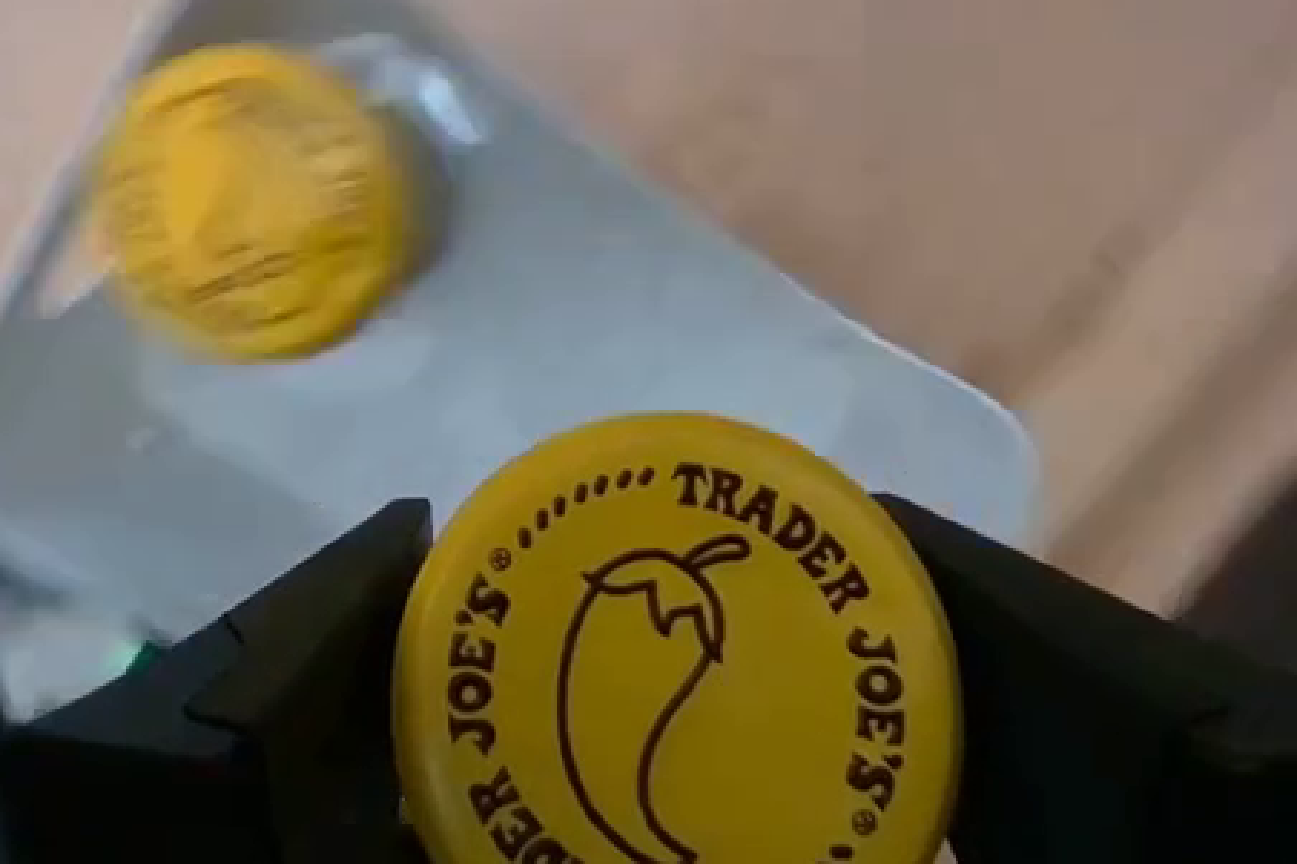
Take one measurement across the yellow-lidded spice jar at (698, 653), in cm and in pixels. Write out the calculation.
Physical span ≈ 4.7 cm
Edge pixels: (397, 653), (954, 653)
Span in the image = 954 - 397 = 557 px
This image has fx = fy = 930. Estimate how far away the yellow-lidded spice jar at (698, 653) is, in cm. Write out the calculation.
Distance = focal length · physical span / span in the image = 930 · 4.7 / 557 = 7.8 cm
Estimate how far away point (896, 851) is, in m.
0.073
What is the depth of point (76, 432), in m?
0.237
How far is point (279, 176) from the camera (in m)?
0.137
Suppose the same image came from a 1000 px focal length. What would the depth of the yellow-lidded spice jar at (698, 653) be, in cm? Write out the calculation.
Distance = focal length · physical span / span in the image = 1000 · 4.7 / 557 = 8.4 cm
